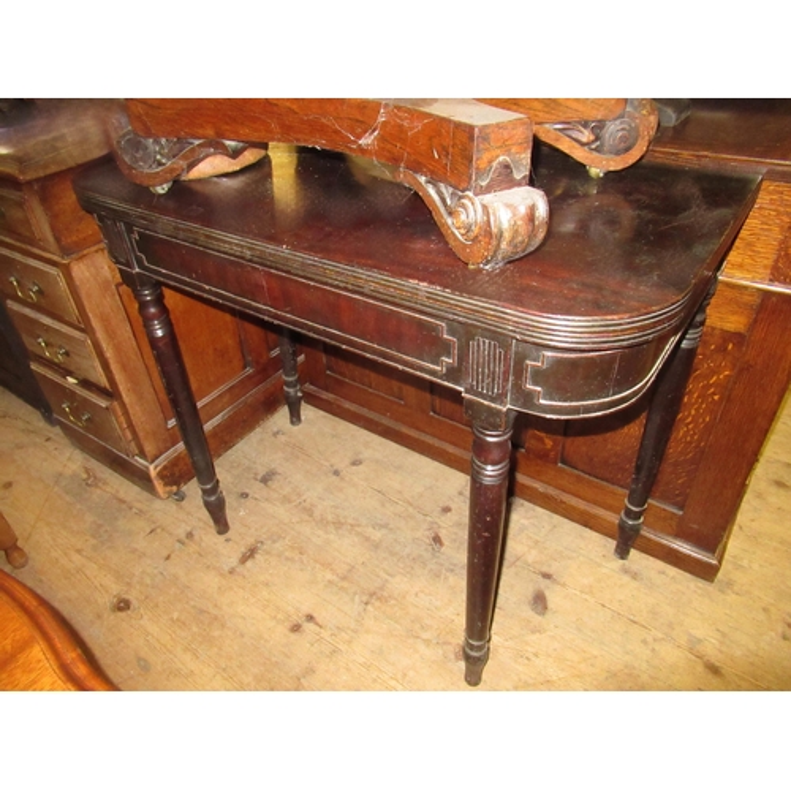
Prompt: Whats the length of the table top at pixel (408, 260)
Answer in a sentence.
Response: A ruler laid along the table top at pixel (408, 260) would read about 96 centimetres.

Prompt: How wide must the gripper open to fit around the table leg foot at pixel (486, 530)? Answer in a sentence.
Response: The breadth of the table leg foot at pixel (486, 530) is about 5 centimetres.

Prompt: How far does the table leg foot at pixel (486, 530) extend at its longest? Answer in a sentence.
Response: Judging from the image, the table leg foot at pixel (486, 530) is about 44 centimetres long.

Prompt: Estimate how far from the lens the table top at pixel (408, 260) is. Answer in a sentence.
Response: The table top at pixel (408, 260) appears at a camera distance of 120 centimetres.

